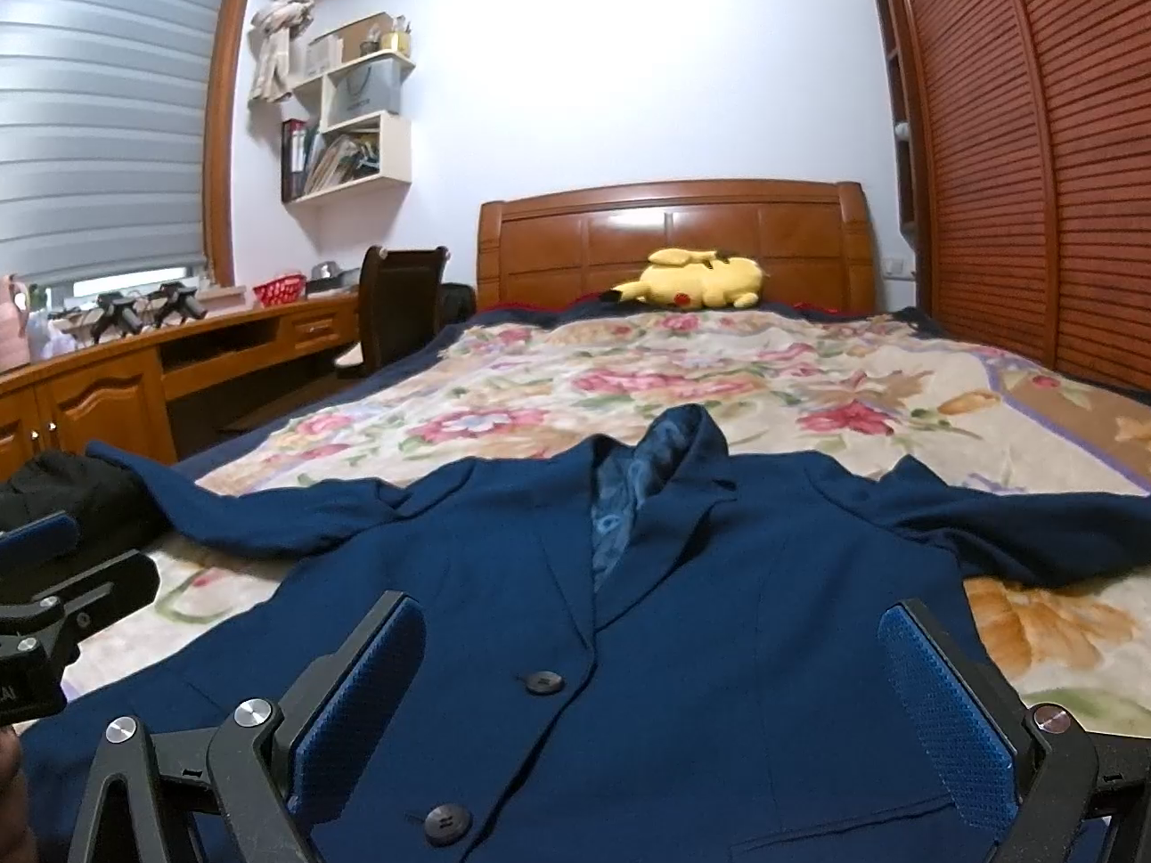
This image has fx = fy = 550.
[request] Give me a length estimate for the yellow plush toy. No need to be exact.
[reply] About 38 centimeters.
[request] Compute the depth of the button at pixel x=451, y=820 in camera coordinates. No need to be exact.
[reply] About 15 centimeters.
